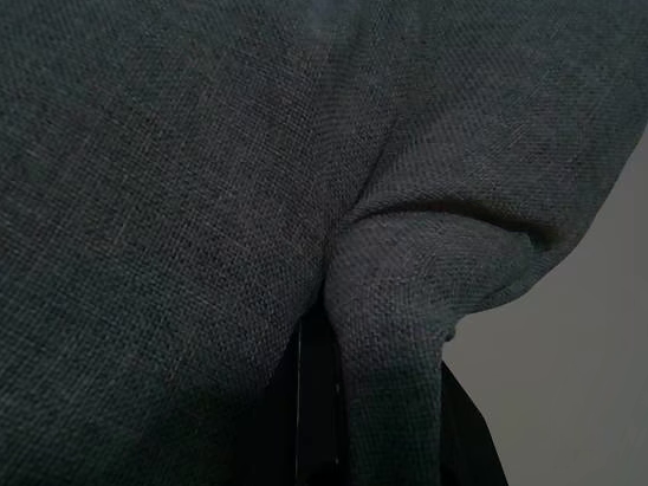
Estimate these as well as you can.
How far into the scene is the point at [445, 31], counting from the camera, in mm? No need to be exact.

105mm

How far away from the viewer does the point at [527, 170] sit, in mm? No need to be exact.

93mm

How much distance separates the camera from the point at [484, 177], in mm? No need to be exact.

90mm

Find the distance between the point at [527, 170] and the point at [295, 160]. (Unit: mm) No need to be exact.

44mm

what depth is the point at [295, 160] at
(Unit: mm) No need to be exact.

90mm

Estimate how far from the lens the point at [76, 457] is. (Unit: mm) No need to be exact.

67mm

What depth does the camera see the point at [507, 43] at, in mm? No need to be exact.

102mm

